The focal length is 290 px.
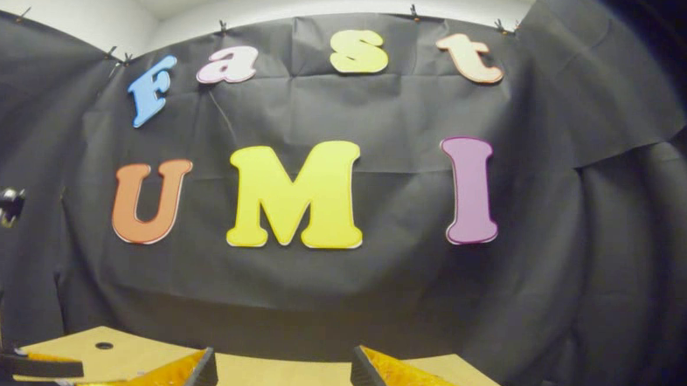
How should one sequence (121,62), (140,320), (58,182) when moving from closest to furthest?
(140,320) < (58,182) < (121,62)

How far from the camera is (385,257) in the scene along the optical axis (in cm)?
66.7

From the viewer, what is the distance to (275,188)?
2.451 ft

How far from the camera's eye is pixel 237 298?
645 mm

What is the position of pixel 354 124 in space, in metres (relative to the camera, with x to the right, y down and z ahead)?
(0.038, -0.229, 0.803)

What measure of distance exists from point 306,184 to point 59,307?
3.691 feet

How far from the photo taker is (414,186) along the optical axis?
712 millimetres

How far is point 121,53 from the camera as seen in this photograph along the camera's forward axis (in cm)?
101.1

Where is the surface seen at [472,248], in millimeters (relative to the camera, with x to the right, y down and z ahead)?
(343, 149, 664)

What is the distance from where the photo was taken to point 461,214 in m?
0.68

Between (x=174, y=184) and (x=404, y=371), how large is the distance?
86.2 cm

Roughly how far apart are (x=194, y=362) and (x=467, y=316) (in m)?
0.74

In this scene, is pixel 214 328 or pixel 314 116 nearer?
pixel 214 328

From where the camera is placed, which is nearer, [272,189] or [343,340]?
[343,340]

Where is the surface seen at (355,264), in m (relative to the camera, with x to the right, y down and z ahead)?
(0.033, 0.197, 0.669)

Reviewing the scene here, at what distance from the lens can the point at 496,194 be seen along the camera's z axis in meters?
0.68

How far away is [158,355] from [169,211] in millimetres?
489

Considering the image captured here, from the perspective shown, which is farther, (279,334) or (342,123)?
(342,123)

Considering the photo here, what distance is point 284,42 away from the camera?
3.106ft

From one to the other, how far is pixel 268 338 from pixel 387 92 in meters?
0.90

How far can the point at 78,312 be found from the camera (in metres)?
0.59

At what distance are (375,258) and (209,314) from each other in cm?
48.4

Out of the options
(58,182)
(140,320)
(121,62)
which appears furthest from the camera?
(121,62)
